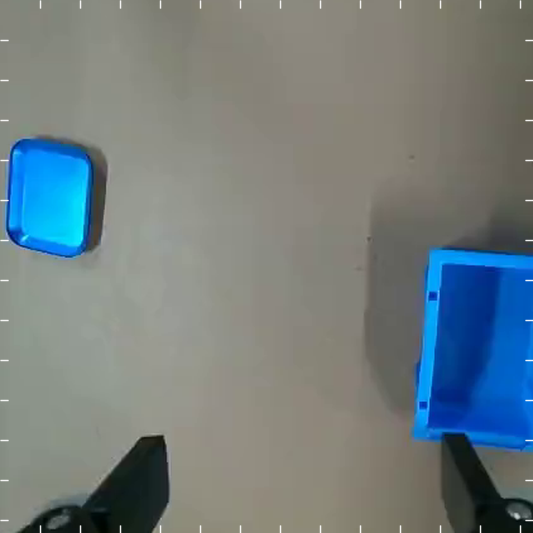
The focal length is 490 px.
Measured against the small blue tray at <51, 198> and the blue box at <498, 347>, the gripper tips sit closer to the blue box.
